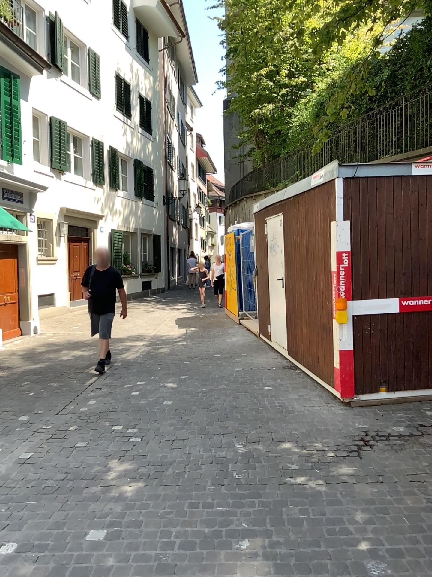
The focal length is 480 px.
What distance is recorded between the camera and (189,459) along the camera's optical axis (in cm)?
377

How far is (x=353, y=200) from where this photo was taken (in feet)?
16.0

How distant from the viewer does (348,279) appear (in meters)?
4.85

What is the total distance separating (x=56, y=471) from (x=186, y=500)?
115cm

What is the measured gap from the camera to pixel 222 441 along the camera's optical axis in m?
4.11

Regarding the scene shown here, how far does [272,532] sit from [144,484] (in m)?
1.04

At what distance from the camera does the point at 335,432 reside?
4191mm

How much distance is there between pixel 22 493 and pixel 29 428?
1.31m

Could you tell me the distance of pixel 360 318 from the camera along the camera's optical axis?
16.0 feet

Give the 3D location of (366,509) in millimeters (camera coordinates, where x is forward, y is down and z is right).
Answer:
(2939, 1360, 917)

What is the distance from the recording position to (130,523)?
2900mm

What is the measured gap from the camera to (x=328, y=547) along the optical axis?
8.50 feet

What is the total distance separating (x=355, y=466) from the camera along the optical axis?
3.52 metres

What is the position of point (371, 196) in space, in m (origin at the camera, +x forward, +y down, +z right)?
(4.86, -0.92, 1.56)

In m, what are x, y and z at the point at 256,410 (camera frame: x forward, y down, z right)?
(4.87, 1.25, 0.40)
